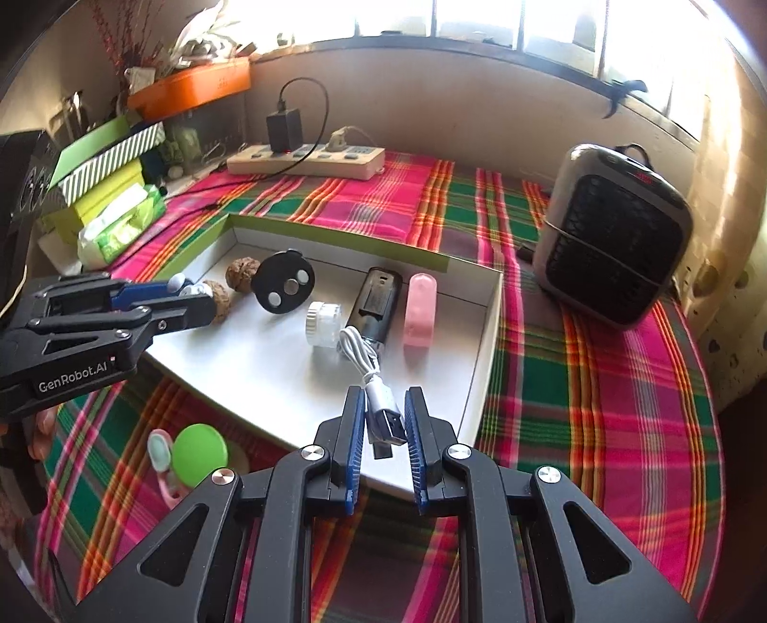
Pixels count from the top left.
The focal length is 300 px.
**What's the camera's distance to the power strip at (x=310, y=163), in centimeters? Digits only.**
35.3

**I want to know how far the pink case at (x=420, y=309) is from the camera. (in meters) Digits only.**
0.175

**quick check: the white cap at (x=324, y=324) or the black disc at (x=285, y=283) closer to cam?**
white cap

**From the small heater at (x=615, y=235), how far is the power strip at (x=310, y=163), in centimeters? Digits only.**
36.3

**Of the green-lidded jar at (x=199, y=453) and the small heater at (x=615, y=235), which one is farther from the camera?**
small heater

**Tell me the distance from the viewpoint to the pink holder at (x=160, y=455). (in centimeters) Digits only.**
11.0

